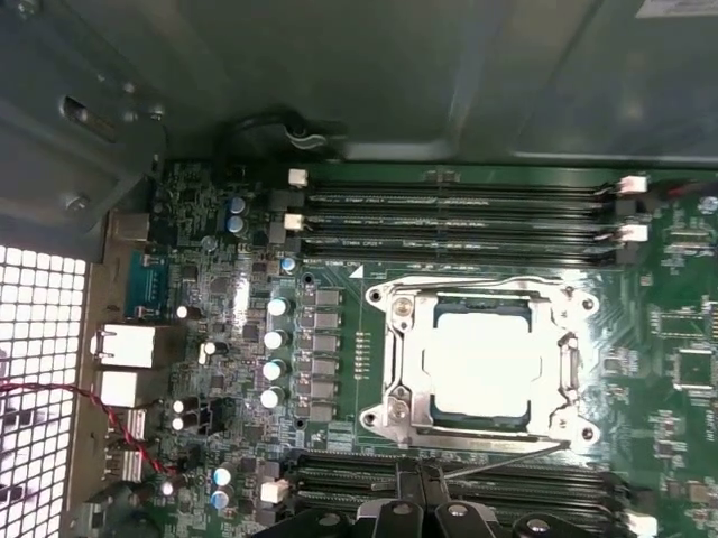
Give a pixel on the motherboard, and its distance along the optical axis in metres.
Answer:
(338, 371), 0.203 metres

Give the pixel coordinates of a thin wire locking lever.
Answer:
(505, 462)

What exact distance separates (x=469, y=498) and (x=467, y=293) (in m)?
0.087

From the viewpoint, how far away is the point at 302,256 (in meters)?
0.204

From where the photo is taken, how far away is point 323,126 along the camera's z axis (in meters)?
0.186

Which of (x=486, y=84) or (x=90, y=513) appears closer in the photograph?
(x=486, y=84)

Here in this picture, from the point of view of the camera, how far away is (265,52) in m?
0.134

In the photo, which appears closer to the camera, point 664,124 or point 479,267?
point 664,124

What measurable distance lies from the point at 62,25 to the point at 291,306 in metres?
0.131

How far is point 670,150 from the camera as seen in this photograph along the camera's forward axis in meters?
0.186

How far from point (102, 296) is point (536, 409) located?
7.49 inches

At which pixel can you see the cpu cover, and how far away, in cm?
(406, 371), 19.5 cm

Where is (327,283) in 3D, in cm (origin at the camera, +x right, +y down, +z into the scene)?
(-1.5, 0.4, 20.8)

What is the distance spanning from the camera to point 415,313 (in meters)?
0.196

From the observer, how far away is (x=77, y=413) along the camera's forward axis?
0.581ft

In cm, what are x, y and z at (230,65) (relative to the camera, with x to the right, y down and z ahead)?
(-4.1, -6.6, 14.2)

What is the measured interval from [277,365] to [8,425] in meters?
0.097

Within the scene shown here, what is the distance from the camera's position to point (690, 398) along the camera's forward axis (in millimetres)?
189

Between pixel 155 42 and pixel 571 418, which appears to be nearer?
pixel 155 42

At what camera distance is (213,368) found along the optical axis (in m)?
0.209
